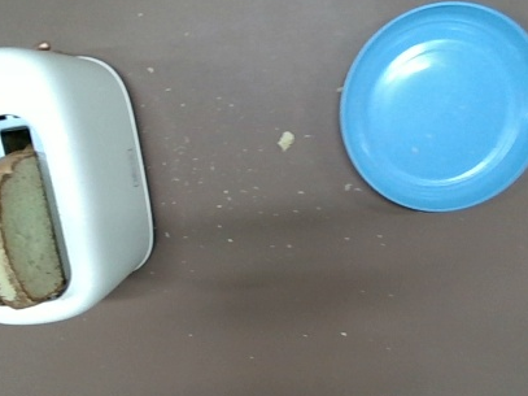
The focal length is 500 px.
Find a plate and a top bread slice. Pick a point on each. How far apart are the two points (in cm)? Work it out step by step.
Plate: pixel (445, 99), depth ≈ 49.6 cm
Top bread slice: pixel (11, 209), depth ≈ 33.9 cm
Offset in the image plane ≈ 37.1 cm
Depth offset = 49.6 - 33.9 = 15.7 cm
Total distance = √(offset in the image plane² + depth offset²) = √(37.1² + 15.7²) = 40.3 cm
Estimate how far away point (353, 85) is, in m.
0.489
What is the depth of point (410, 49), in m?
0.485
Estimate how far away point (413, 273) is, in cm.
54.8
